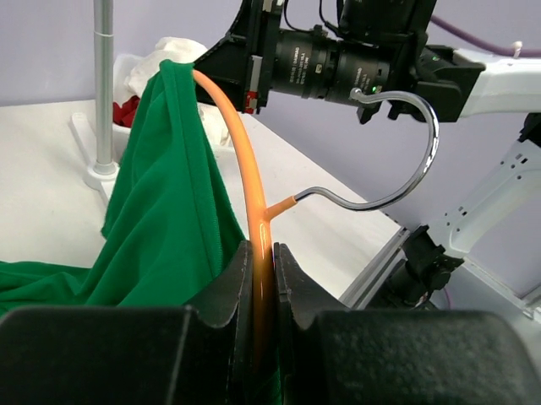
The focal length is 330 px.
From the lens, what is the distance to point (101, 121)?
0.497 m

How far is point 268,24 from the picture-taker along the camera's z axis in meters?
0.271

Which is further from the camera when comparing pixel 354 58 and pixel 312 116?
pixel 312 116

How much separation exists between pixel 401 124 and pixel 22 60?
829 mm

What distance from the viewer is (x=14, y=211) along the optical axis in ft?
1.560

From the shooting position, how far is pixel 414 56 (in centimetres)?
28.9

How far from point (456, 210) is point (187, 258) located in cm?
47.1

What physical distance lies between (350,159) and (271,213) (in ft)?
2.700

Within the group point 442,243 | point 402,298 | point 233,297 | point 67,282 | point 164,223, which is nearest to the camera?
point 233,297

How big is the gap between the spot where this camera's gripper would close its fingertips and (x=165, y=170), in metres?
0.117

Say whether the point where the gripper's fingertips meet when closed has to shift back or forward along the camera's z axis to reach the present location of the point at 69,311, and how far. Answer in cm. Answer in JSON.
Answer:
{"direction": "back", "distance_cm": 11.6}

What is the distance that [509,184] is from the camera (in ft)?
1.502

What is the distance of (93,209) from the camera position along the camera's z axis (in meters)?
0.528

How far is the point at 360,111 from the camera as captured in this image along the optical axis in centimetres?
33.6

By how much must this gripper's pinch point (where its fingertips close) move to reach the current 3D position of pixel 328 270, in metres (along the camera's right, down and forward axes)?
(0.109, 0.103, 0.471)

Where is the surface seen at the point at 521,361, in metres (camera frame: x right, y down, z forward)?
(0.024, 0.015, 0.031)

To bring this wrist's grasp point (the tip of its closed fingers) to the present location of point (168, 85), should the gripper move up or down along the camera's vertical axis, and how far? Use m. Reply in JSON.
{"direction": "up", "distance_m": 0.113}

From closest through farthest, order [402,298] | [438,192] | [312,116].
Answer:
[402,298] < [438,192] < [312,116]

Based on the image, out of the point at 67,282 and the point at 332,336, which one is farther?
the point at 67,282

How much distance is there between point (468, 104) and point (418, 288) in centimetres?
36.1

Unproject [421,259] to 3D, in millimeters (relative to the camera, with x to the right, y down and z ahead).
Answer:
(251, 91, 550)

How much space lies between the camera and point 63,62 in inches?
26.60

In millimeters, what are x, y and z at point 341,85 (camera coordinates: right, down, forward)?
(64, -110, 300)

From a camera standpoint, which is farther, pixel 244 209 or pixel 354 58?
pixel 244 209

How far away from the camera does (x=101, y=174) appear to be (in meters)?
0.555

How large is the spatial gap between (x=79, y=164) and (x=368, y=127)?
26.95 inches

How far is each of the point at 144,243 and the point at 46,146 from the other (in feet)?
1.693
